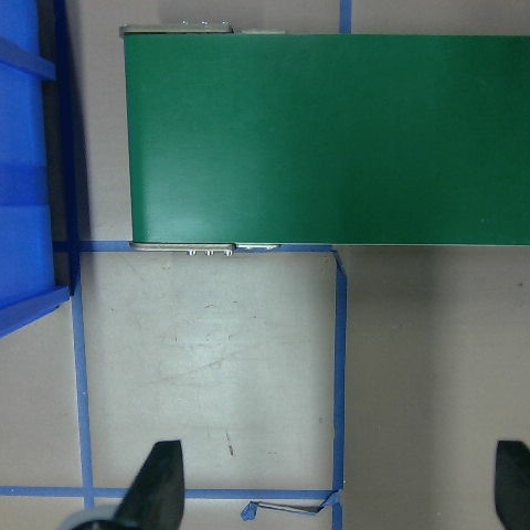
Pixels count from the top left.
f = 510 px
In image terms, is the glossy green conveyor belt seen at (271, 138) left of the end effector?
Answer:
Yep.
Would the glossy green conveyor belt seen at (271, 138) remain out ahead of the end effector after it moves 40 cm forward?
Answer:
Nope.
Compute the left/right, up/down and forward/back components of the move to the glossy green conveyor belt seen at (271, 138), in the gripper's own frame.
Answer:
3.9 cm left, then 12.7 cm up, then 23.4 cm forward.
